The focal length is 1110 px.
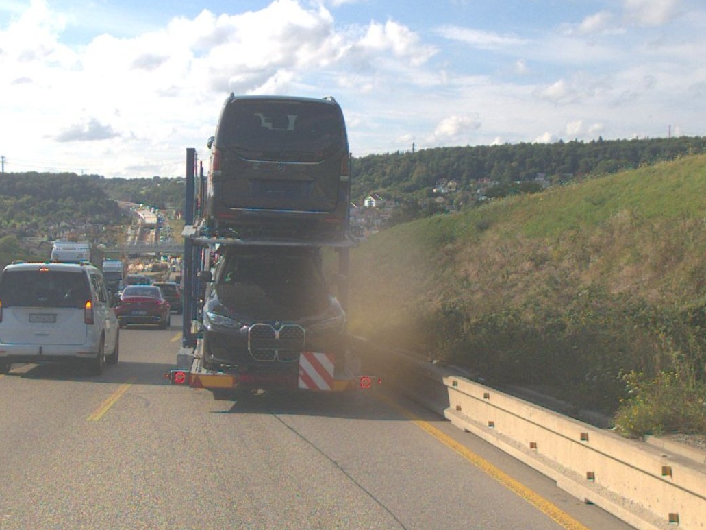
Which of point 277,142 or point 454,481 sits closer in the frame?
point 454,481

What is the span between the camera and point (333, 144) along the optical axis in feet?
45.7

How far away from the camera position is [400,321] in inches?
1322

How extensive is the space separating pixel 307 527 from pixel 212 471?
2.16 m

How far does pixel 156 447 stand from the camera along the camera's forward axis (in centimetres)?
1030

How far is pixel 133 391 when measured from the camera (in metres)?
15.7

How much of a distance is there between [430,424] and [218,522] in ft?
18.6

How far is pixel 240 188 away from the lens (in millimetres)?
13888

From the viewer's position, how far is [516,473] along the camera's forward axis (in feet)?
30.8

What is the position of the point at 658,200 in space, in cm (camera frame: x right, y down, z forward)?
(1001, -202, 3761)

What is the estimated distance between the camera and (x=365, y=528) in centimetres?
700

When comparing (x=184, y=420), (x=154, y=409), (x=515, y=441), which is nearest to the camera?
(x=515, y=441)

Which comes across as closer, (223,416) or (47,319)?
(223,416)

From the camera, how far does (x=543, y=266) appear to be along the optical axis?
126 ft

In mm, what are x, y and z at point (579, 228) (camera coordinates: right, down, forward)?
(7815, -1197, 39319)

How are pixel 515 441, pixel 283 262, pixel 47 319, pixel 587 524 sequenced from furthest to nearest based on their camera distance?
pixel 47 319 → pixel 283 262 → pixel 515 441 → pixel 587 524

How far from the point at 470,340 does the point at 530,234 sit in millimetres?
26073

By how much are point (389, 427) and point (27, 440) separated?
3.91m

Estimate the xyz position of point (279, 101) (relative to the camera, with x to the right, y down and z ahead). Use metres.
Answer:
(-0.92, -1.96, 13.96)

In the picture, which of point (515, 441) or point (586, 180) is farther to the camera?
point (586, 180)

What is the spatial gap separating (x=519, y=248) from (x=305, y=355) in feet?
103

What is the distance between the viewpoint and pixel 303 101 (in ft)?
45.2

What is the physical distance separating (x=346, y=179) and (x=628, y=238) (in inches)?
886
